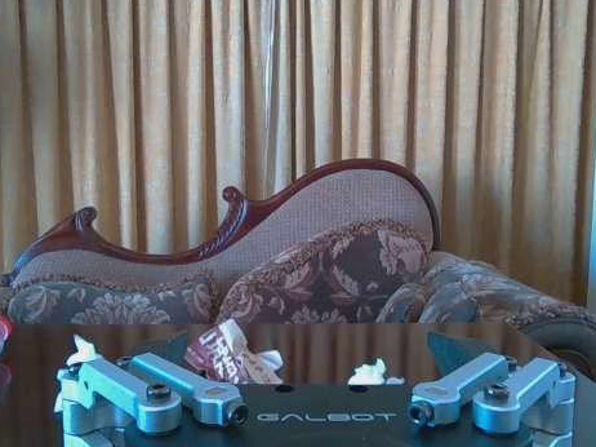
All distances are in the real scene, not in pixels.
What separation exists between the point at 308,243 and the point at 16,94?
1666 mm

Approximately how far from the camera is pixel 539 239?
263.1cm

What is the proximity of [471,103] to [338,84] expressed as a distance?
66.6 cm

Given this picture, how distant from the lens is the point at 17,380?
580 millimetres

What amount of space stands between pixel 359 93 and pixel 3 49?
67.63 inches

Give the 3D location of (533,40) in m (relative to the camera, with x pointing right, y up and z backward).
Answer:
(1.176, 0.914, -2.539)

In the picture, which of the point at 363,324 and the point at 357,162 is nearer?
the point at 363,324

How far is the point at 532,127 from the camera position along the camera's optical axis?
8.446 ft

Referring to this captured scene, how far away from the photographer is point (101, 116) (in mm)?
2407

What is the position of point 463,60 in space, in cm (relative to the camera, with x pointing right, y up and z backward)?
(81.7, 80.7, -250.6)

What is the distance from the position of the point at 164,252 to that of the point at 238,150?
61.7 centimetres

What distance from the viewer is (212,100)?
2.444m

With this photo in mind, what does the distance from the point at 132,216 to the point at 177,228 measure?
0.226 meters

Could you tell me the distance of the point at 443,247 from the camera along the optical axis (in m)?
2.597

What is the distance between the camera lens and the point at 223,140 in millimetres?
2439

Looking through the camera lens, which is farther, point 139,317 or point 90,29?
point 90,29

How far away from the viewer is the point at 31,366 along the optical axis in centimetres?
62.2

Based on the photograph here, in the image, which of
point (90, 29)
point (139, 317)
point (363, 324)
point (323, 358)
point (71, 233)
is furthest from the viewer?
point (90, 29)

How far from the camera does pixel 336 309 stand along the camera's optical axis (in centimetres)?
168.6

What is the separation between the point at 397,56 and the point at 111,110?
1.422m

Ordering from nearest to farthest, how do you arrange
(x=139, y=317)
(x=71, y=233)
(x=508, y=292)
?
(x=508, y=292) → (x=139, y=317) → (x=71, y=233)

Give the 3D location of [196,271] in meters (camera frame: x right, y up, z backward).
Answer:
(-0.380, -0.181, -1.888)

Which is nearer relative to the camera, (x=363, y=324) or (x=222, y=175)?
(x=363, y=324)
